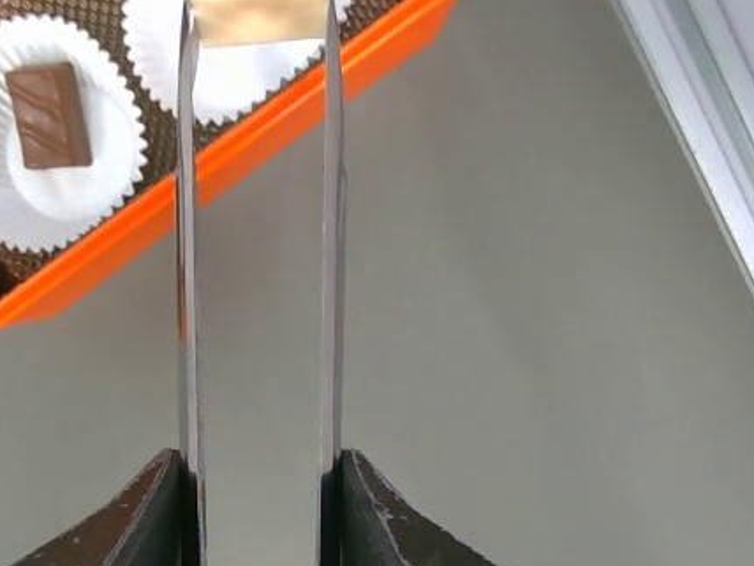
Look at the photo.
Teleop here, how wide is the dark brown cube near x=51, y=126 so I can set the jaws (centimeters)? 2.3 cm
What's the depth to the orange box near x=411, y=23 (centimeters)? 20.5 cm
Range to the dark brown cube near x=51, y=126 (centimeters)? 23.5 cm
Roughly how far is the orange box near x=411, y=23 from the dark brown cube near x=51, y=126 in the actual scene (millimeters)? 122 mm
